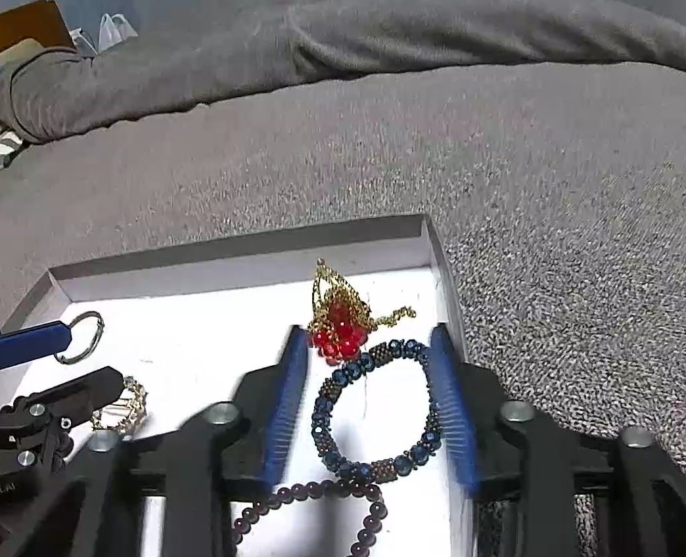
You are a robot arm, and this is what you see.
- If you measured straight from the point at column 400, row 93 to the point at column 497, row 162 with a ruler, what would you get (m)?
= 0.23
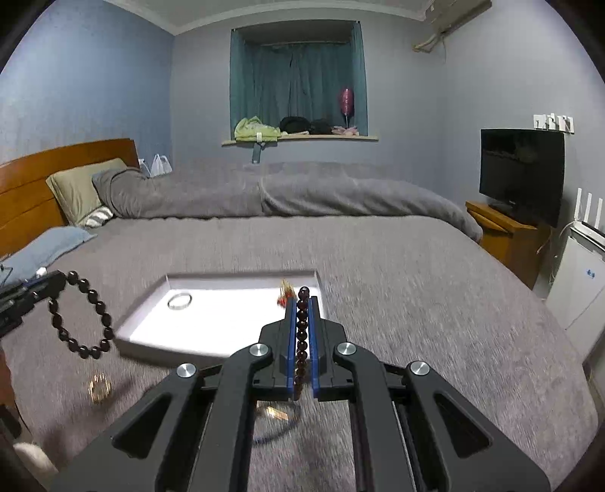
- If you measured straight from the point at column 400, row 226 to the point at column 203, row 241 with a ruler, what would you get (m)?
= 0.59
